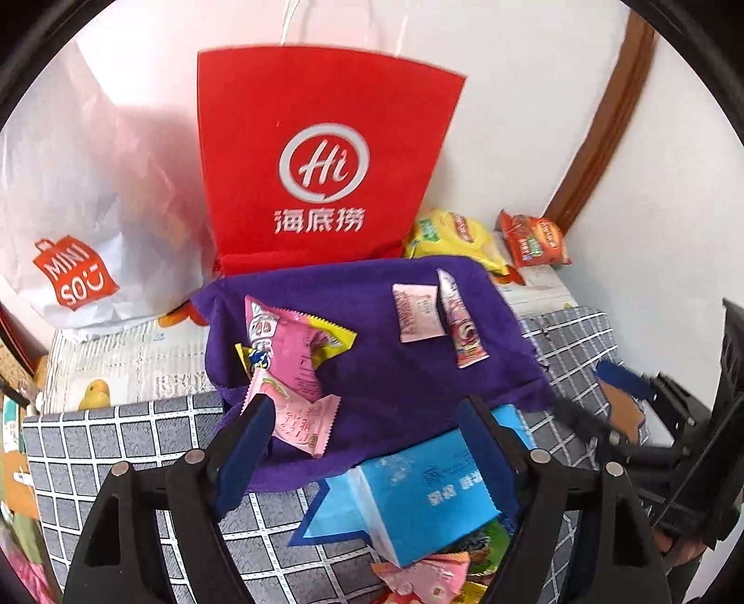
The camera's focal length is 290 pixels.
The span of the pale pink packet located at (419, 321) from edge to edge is 4.6 cm.
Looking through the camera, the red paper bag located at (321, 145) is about 21.7 cm away.
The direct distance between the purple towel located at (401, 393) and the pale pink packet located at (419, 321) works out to 8.7 cm.
